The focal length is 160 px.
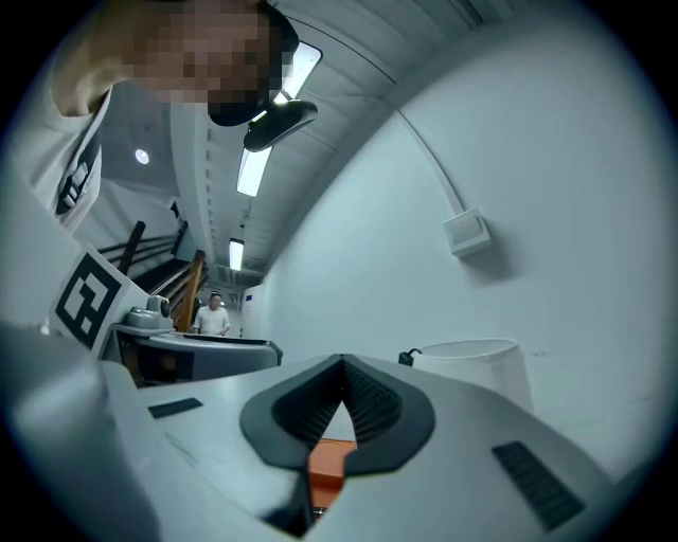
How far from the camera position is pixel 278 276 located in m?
1.929

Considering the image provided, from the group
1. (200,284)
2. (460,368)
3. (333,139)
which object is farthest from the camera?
(200,284)

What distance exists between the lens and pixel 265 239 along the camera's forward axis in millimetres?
2481

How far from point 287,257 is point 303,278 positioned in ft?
2.185

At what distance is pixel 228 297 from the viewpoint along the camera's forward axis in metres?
3.402

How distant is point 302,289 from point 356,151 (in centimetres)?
100.4

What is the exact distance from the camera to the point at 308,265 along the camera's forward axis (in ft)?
3.649

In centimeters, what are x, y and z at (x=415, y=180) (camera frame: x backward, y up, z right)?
(-46.6, 32.0, 25.1)

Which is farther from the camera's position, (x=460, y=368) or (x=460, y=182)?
(x=460, y=182)

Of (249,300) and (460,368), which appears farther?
(249,300)

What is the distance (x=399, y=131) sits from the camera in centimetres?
56.9

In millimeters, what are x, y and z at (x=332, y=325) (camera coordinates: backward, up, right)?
(-717, -229, -41)

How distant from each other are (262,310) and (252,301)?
34.5cm

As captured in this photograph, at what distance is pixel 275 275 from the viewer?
2.072 m

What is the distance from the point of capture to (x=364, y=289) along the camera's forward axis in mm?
582

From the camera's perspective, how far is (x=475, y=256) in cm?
29.2

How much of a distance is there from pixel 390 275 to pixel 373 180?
47.2 centimetres

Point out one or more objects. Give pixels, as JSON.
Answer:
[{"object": "orange box", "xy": [331, 461]}, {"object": "person", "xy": [214, 314]}]
